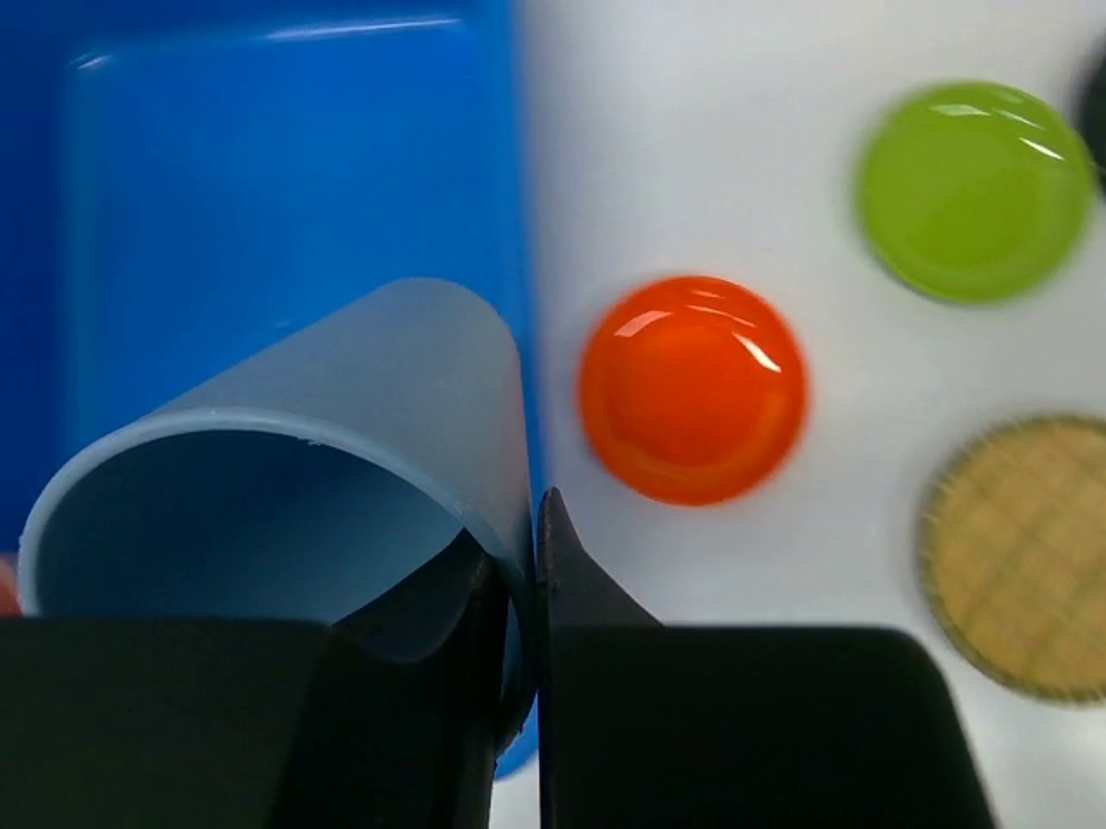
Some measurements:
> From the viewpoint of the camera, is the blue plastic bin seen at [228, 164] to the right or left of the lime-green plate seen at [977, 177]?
left
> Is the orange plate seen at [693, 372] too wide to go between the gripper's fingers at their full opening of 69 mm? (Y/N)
Y.
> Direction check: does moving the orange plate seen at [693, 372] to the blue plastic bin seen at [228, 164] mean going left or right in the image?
left
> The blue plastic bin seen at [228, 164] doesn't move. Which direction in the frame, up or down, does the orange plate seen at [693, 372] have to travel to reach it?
up
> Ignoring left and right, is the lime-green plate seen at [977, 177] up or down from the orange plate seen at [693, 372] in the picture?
up
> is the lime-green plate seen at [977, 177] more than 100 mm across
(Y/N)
Y.
